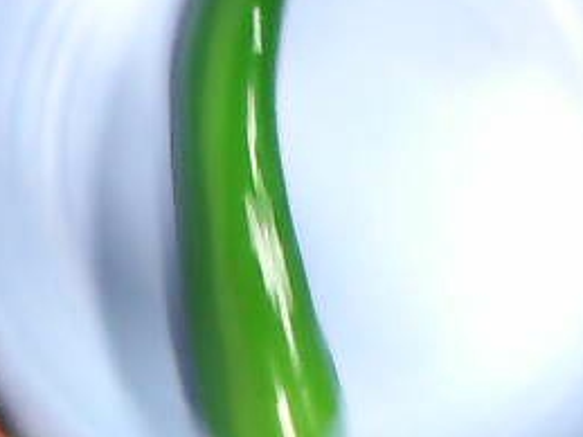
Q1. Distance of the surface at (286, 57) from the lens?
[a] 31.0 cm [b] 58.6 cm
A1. a

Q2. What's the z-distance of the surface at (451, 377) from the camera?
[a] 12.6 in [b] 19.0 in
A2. a

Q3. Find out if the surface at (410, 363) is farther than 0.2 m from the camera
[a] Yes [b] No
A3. a

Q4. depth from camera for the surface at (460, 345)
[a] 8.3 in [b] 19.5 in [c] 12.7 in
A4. c

